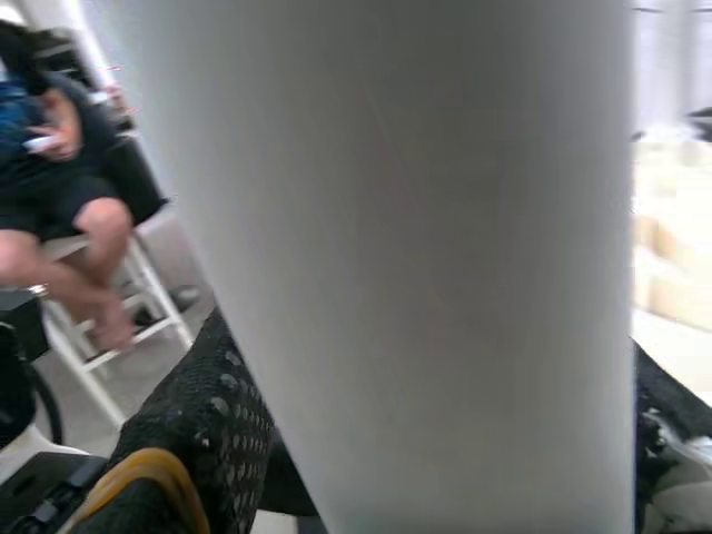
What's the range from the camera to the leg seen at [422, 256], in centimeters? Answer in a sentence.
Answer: The z-distance from the camera to the leg seen at [422, 256] is 4.9 centimeters.
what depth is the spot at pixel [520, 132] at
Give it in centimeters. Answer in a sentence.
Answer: The spot at pixel [520, 132] is at a depth of 4.4 centimeters.
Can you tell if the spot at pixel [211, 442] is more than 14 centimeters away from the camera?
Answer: no
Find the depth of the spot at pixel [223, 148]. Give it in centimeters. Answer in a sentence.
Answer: The depth of the spot at pixel [223, 148] is 4.8 centimeters.
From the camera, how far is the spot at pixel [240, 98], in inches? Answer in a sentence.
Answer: Measured from the camera, the spot at pixel [240, 98] is 1.7 inches away.
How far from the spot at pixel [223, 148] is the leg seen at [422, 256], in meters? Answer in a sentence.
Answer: The segment joining the leg seen at [422, 256] and the spot at pixel [223, 148] has a length of 0.024 meters.
